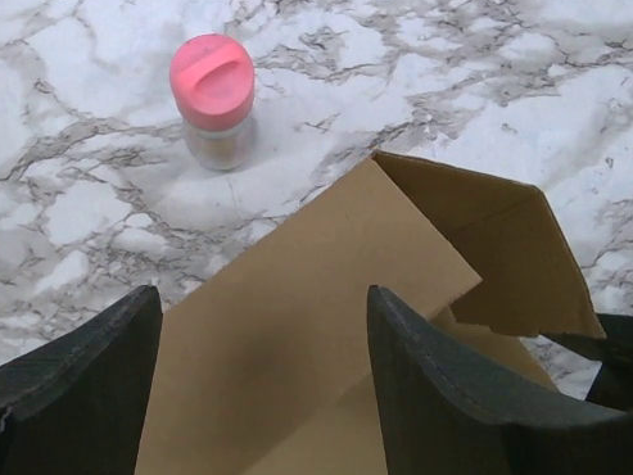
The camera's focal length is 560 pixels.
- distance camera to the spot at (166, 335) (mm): 193
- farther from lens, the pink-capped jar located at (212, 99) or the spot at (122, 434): pink-capped jar located at (212, 99)
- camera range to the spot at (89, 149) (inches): 14.9
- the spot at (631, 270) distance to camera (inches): 16.2
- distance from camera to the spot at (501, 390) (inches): 3.2
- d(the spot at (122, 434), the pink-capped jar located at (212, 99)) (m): 0.188
